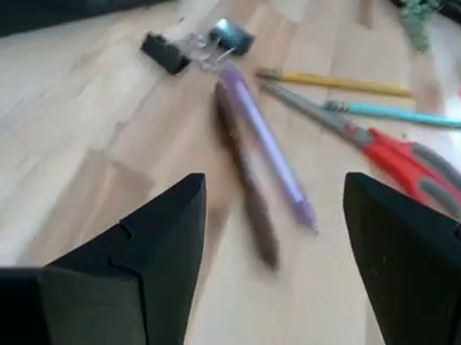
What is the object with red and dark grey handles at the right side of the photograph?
It is a pair of scissors.

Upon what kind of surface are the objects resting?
The objects are resting on a light-coloured wooden surface.

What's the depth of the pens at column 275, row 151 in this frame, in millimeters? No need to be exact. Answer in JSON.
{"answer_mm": 268}

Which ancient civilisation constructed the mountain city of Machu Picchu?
Machu Picchu was constructed by the Inca civilisation.

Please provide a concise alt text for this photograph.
A blurry view past two dark gripper fingers shows stationery and other small items scattered on a light wooden surface.

